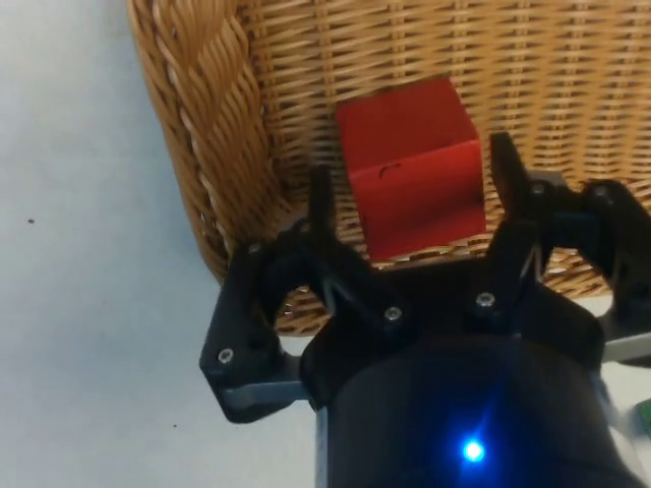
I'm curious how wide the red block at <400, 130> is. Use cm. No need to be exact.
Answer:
Side to side, the width of the red block at <400, 130> is about 5 cm.
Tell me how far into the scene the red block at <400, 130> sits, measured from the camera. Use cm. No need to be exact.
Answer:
The distance from the camera to the red block at <400, 130> comes out to 24 cm.
